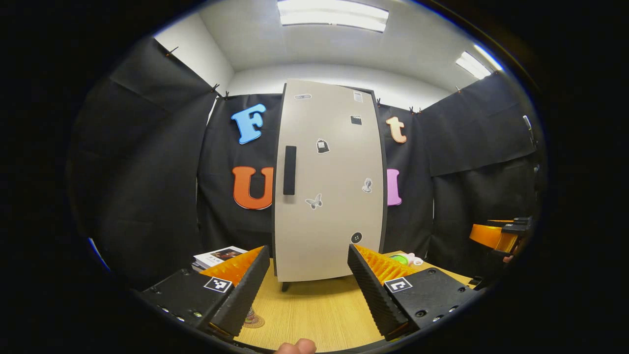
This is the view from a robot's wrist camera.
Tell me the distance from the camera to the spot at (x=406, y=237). About 911 mm
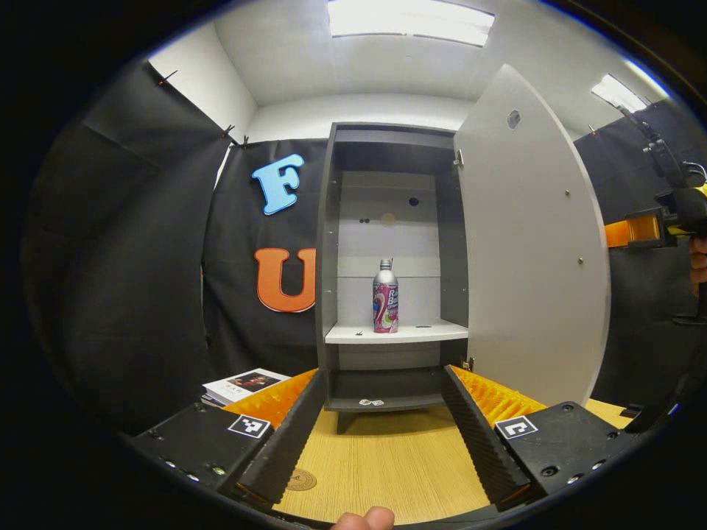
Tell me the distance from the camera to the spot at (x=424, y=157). About 617 mm
